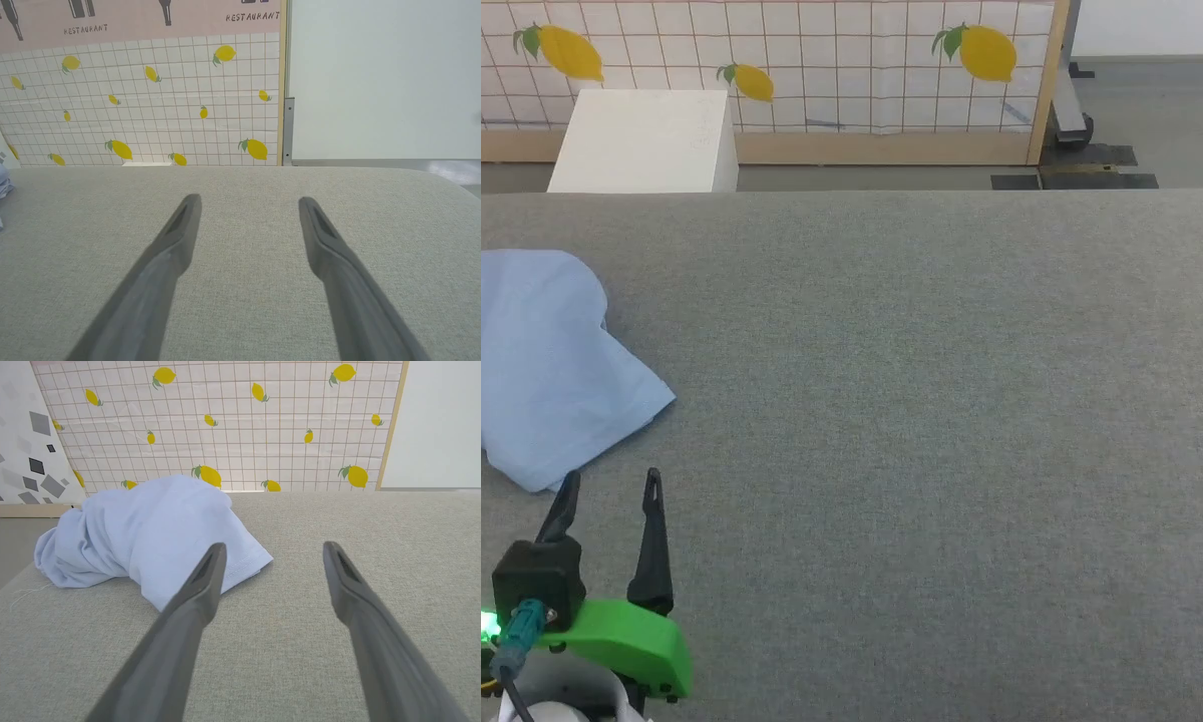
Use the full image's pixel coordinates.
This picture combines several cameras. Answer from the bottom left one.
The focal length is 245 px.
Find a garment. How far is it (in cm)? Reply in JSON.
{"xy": [145, 532], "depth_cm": 25.8}
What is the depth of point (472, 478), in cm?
115.0
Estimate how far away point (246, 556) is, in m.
0.269
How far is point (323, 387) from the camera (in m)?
0.814
